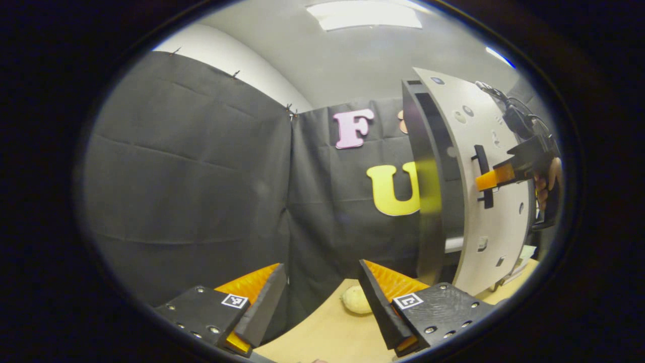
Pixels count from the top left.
From the lens, the surface at (260, 292) is about 8.7 cm away.
Between the surface at (375, 259) and the surface at (331, 81), the one lying at greater depth is the surface at (331, 81).
Relative to the camera, the surface at (333, 119) sits at a depth of 112.2 cm.
When the surface at (444, 239) and the surface at (251, 234) are compared by distance to the camera, the closer is the surface at (444, 239).
The surface at (246, 223) has a depth from the camera of 74.5 cm.
The direct distance between the surface at (331, 81) and the surface at (260, 292) works out to 279.4 cm.
